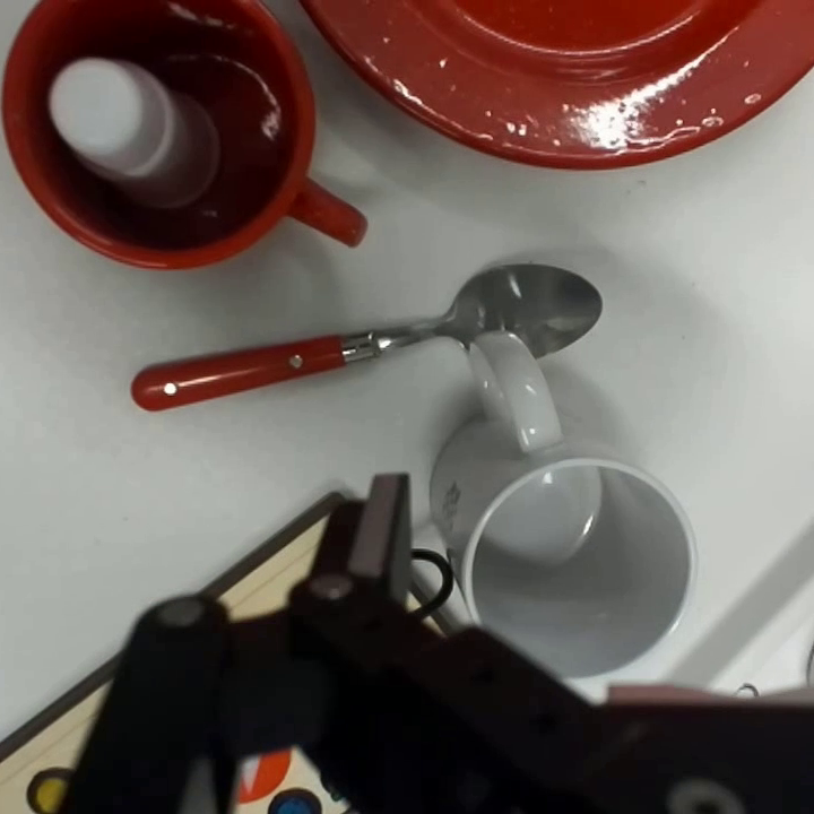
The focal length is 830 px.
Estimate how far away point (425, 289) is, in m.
0.35
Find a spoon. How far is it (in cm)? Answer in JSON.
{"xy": [533, 301], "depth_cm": 34.0}
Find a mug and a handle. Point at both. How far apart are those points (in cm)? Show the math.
Mug: pixel (210, 43), depth ≈ 30.0 cm
Handle: pixel (185, 382), depth ≈ 33.0 cm
Offset in the image plane ≈ 12.3 cm
Depth offset = 33.0 - 30.0 = 3.0 cm
Distance = sqrt(offset in the image plane^2 + depth offset^2) = sqrt(12.3^2 + 3.0^2) = 12.7 cm
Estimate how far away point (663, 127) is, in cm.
33.3
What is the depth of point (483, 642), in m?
0.10
